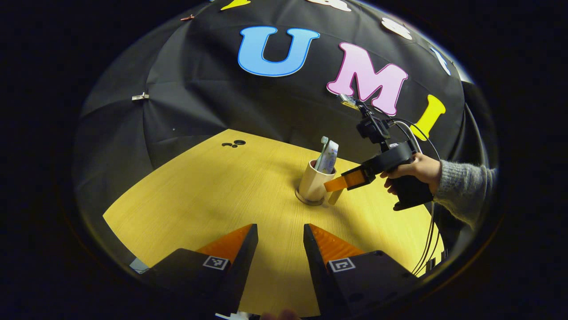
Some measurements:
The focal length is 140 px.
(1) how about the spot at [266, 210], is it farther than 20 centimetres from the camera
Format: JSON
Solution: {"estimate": true}
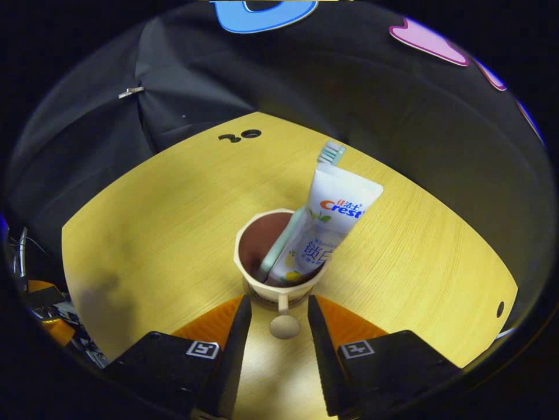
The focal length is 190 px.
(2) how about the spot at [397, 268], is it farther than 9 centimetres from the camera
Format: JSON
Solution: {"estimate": true}
